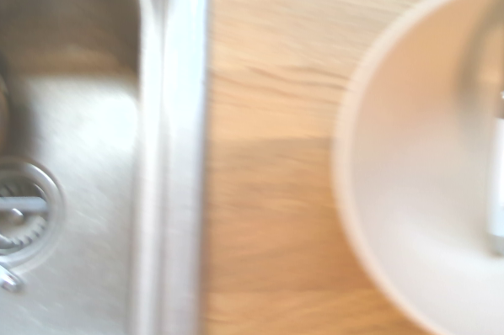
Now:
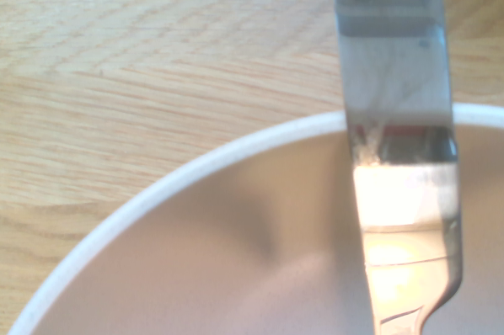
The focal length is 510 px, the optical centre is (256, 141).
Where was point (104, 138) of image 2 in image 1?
[339, 31]
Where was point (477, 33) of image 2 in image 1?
out of view
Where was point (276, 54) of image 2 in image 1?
out of view
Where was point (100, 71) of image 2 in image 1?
out of view
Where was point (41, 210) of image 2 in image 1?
[304, 68]
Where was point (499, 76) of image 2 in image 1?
out of view
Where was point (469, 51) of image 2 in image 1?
out of view
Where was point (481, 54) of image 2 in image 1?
out of view
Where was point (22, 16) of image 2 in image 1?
out of view
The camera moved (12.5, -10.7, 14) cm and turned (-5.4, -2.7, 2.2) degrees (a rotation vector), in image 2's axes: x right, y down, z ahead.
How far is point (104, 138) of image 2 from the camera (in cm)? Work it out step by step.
Match in image 1: (339, 31)
Lens distortion: small
Corrected for the turn = (339, 31) rotated by (5.4, 2.7, -2.2) degrees = (361, -25)
Parallax in x = 361 - 104 = 257 px
Pixels from centre = 361 - 256 = 105 px
Depth = (focal length * move right - pixels from centre * move ahead) / parallax = (510 * 12.5 - 105 * 14) / 257 = (6375 - 1470) / 257 = 4905 / 257 = 19.1 cm
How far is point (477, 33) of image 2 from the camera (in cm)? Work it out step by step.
Match in image 1: out of view, so can't triangulate
Estimated depth ~ 18.8 cm
